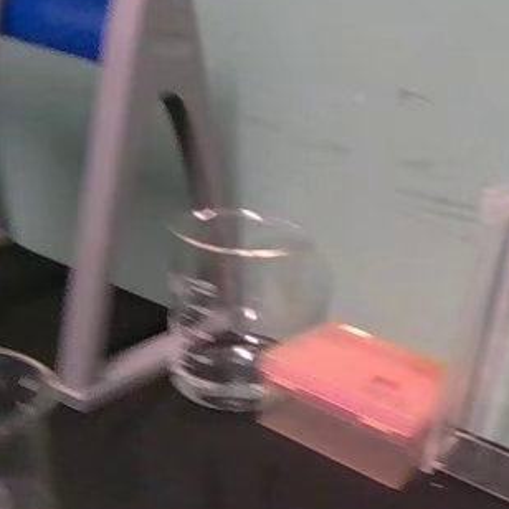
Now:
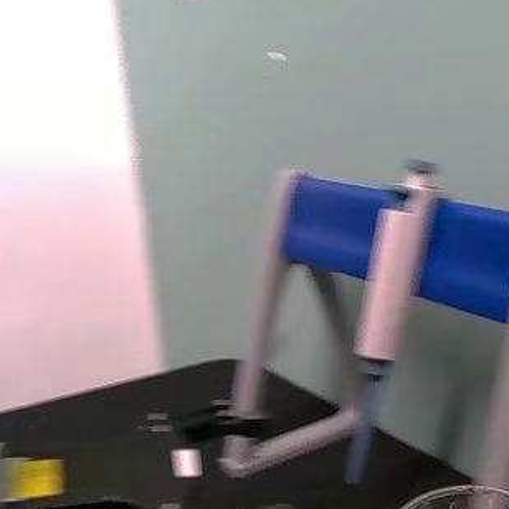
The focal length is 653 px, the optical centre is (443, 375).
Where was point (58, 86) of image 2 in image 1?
out of view
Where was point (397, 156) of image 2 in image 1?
out of view
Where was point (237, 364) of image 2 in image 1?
out of view
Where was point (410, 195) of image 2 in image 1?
out of view
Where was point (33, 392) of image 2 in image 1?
out of view
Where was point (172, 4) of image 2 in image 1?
out of view
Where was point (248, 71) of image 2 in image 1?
out of view
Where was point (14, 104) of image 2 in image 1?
out of view
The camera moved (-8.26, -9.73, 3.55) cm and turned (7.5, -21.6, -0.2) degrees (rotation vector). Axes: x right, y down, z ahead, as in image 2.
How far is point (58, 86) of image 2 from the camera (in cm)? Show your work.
In image 1: out of view, so can't triangulate
Estimated depth ≈ 86.8 cm
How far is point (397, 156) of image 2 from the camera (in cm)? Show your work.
In image 1: out of view, so can't triangulate
Estimated depth ≈ 59.0 cm
